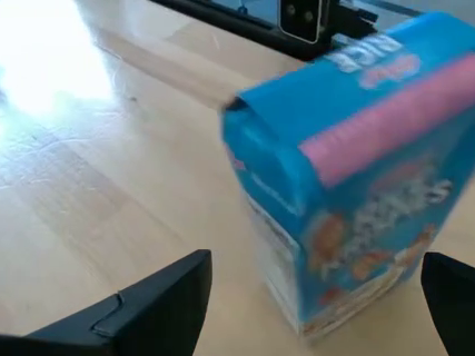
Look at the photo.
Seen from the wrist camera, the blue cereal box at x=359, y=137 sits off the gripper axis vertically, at 4 cm up.
